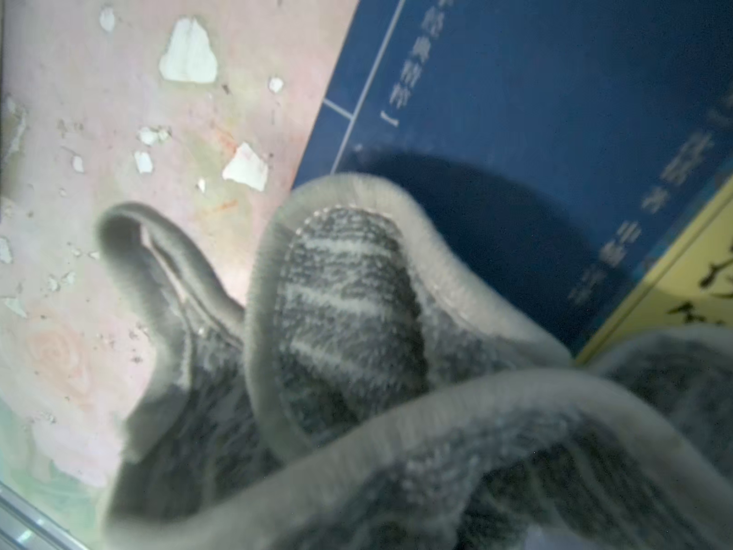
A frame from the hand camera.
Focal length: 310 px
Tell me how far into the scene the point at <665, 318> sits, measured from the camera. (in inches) I'd say 2.7 in.
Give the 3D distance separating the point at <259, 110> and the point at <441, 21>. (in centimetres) Estimated: 5.6 cm.
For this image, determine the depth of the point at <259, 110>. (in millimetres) Approximately 96 mm.
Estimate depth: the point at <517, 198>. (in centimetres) Around 7.4 cm.
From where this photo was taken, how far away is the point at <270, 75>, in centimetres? I'd estimate 9.3 cm.
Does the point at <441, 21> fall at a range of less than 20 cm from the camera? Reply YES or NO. YES
